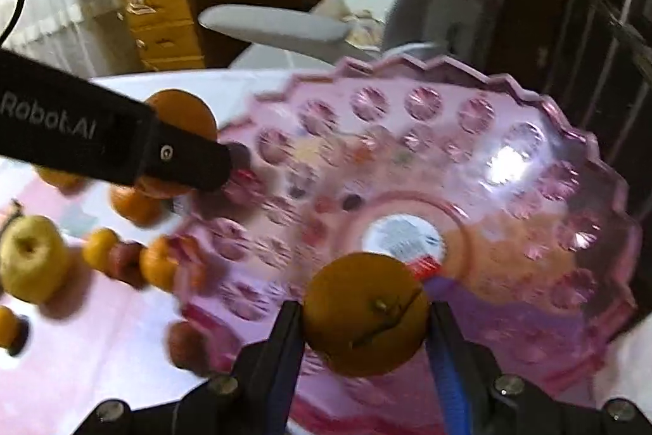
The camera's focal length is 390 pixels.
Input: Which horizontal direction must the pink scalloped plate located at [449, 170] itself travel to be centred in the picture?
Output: Left.
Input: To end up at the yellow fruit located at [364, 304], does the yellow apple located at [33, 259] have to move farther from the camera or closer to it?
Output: Closer.
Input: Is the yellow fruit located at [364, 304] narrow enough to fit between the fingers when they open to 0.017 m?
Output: No.
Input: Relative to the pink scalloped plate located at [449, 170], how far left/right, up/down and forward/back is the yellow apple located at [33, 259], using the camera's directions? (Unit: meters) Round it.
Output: 0.32 m left, 0.07 m down, 0.08 m back.
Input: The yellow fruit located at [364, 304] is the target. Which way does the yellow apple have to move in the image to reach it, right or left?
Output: Right.
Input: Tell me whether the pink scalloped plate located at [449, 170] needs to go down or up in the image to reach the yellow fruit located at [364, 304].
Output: Down.
